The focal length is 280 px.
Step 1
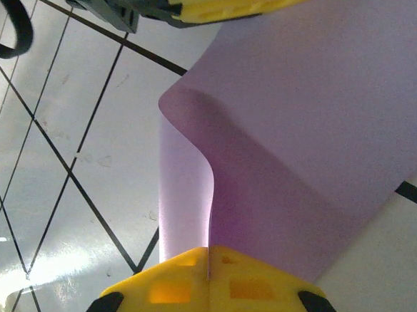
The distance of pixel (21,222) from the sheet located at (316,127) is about 10.3 in.
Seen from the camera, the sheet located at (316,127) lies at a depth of 3.9 in.
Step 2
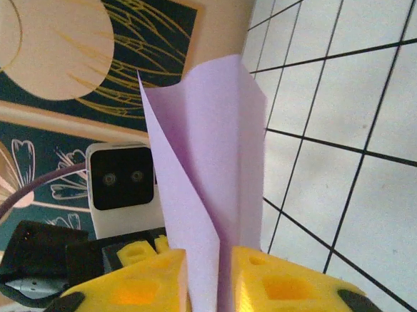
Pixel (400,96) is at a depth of 9.5 in.
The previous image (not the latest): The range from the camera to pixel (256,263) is 3.0 in.
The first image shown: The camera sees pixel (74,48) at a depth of 8.9 in.
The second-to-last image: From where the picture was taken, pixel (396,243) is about 3.2 in away.
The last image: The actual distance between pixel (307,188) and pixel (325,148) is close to 2.0 in.
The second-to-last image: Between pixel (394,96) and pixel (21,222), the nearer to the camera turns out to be pixel (394,96).
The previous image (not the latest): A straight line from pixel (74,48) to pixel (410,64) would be 9.0 in long.
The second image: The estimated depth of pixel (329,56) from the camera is 13.4 in.
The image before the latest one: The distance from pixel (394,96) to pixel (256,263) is 2.5 in.
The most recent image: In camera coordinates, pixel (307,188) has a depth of 13.1 in.
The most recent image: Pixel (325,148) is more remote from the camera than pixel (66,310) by 10.3 in.
